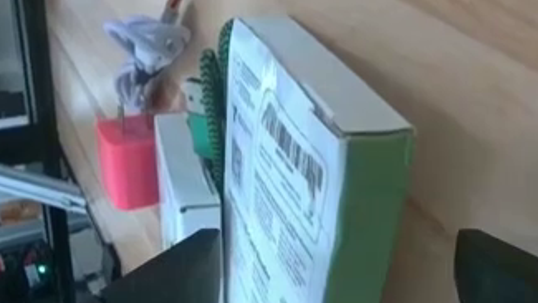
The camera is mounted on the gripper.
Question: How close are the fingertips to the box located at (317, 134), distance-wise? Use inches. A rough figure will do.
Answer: 1

